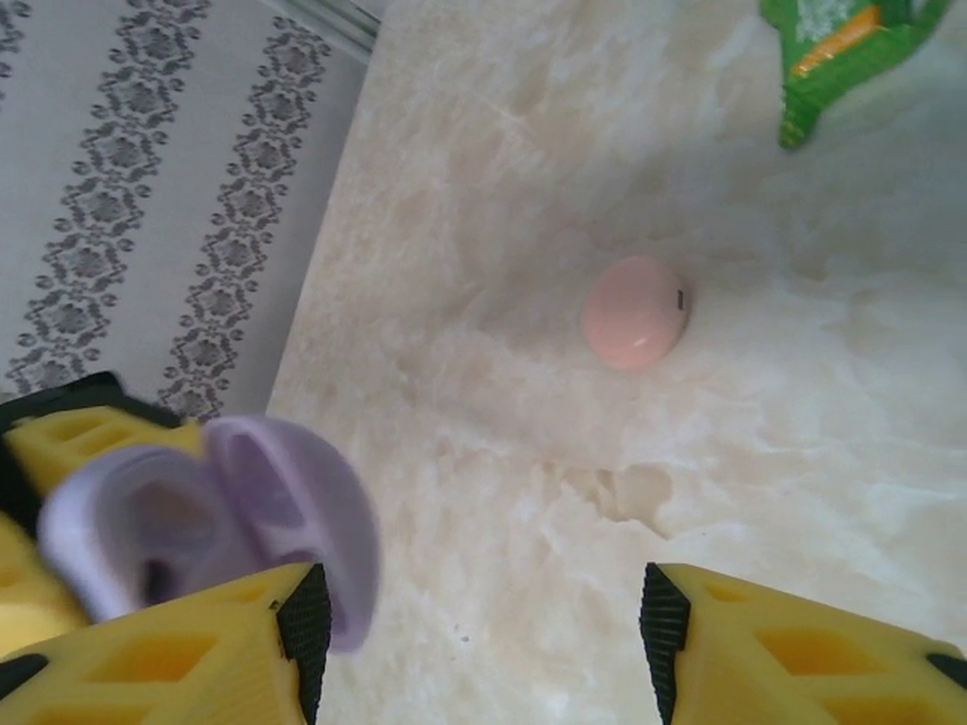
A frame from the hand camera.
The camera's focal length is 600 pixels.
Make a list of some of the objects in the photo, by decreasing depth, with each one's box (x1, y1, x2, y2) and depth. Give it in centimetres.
pink round object: [582, 257, 687, 372], 24.5 cm
green plastic packet: [760, 0, 953, 148], 20.4 cm

